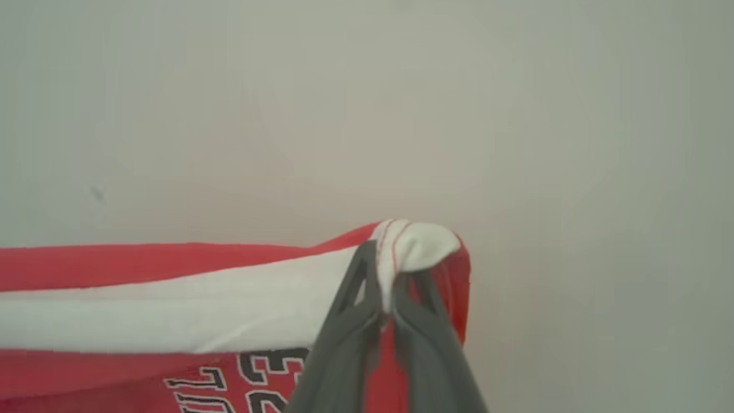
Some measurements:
- please estimate depth for pixel x=379, y=9
Answer in a sentence.
- The depth is 8.5 inches.
- Along the viewing direction, how far away is pixel x=26, y=186? Tell me briefly.
- About 13.8 inches.
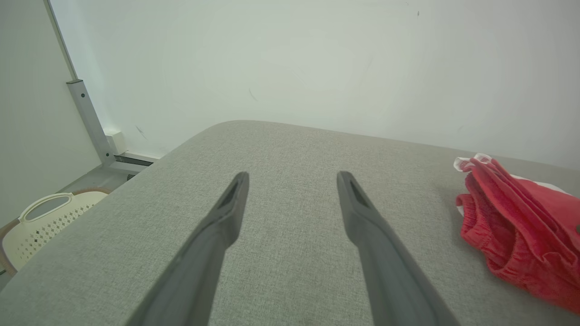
- please estimate depth for the garment at x=521, y=226
Answer in a sentence.
- The depth is 6.9 inches.
- Along the viewing direction, how far away is pixel x=213, y=268? Tell me briefly.
- About 2.7 inches.
